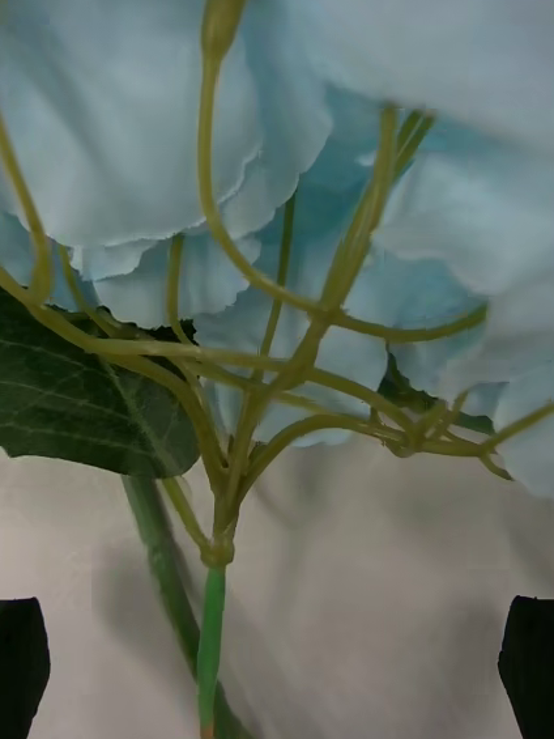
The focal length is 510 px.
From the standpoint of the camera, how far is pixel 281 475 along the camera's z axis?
0.122 meters

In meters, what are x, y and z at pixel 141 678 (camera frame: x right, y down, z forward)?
(-0.033, 0.076, 0.127)

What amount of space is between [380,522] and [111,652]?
0.074 metres

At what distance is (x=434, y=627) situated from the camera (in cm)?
11.8

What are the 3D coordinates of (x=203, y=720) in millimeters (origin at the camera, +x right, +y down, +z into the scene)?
(-18, 85, 124)

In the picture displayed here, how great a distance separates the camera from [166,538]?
0.125 m

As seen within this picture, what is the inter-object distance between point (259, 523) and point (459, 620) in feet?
0.166

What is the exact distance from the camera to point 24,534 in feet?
0.424

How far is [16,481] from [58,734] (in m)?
0.065

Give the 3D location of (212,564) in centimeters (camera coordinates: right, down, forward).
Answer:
(-1.5, 4.7, 12.3)

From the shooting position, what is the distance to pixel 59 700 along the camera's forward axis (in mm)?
130

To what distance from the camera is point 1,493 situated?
13.0cm

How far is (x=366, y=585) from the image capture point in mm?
120

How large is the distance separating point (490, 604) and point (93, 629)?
96mm

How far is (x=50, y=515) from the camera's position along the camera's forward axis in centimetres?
12.9

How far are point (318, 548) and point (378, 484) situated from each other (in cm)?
2.1

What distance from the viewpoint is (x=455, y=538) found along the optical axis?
0.117 m

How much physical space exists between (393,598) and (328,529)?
0.072 ft
